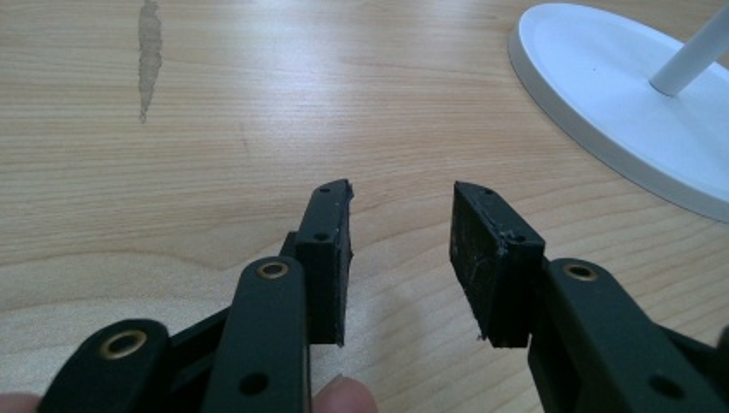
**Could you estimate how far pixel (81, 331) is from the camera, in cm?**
9.5

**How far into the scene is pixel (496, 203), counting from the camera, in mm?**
91

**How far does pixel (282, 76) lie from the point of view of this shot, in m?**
0.175

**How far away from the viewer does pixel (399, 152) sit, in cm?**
16.3

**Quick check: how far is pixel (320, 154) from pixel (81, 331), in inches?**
3.7

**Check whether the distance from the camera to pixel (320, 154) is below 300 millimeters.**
yep

